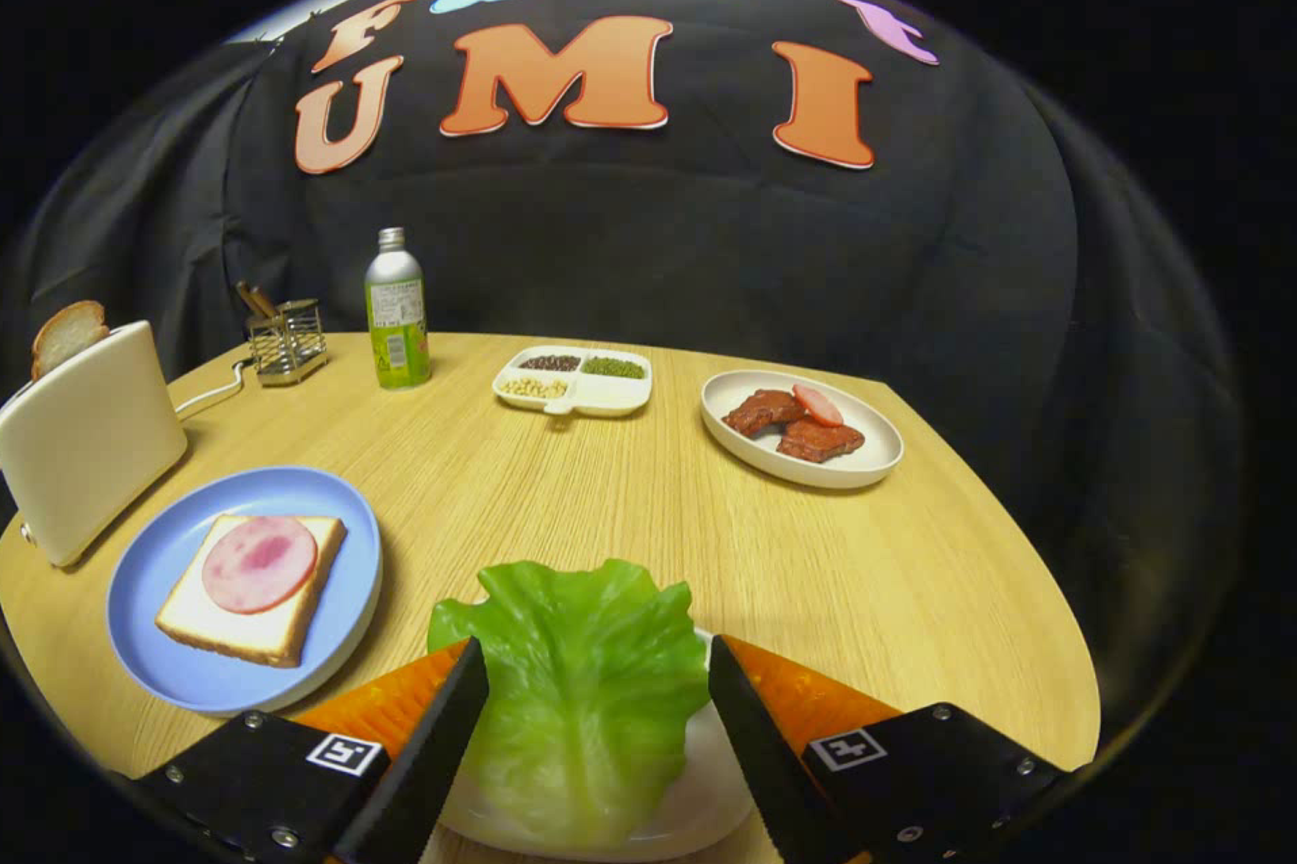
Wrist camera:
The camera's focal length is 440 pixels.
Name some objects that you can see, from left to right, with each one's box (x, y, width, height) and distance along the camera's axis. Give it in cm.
pink ham slice: [202, 517, 115, 96]; 18.4 cm
metal wire basket: [245, 299, 83, 87]; 42.6 cm
green bottle: [366, 228, 65, 162]; 37.2 cm
white divided tray: [491, 345, 163, 72]; 40.8 cm
white plate: [701, 370, 203, 119]; 34.8 cm
brown meat piece: [723, 389, 83, 48]; 37.2 cm
brown meat piece: [777, 417, 88, 46]; 34.4 cm

